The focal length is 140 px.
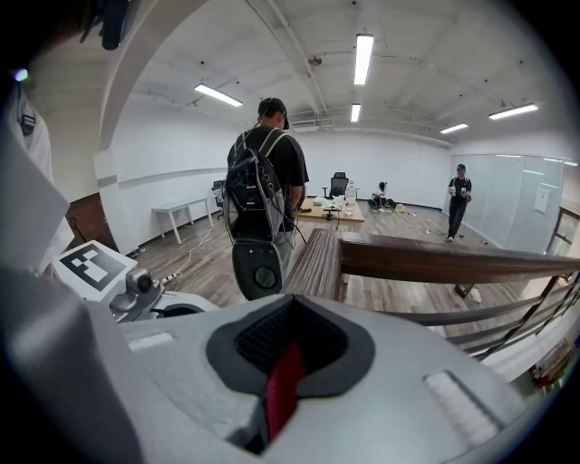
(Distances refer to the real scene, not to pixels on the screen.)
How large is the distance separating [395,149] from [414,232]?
3423 mm

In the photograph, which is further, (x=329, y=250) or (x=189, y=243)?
(x=189, y=243)

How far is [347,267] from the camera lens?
243 mm

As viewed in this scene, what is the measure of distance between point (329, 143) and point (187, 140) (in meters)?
4.483

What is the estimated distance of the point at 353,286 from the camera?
1295mm

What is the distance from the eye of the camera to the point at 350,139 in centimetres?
419.9

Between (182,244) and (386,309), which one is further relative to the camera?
(182,244)

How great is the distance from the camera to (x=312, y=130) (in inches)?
176.33

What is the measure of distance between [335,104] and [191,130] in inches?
163.03

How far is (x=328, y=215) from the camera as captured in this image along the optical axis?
1.127 meters

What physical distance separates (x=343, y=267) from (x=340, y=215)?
97.1 centimetres

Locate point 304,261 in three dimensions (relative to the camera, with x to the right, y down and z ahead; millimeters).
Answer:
(16, 46, 192)

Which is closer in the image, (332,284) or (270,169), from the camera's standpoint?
(332,284)

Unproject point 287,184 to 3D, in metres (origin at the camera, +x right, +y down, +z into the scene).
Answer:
(-0.032, -0.250, 0.745)

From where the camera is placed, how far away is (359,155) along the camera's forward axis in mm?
4269

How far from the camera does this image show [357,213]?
1199 millimetres

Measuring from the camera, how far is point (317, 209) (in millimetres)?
1323
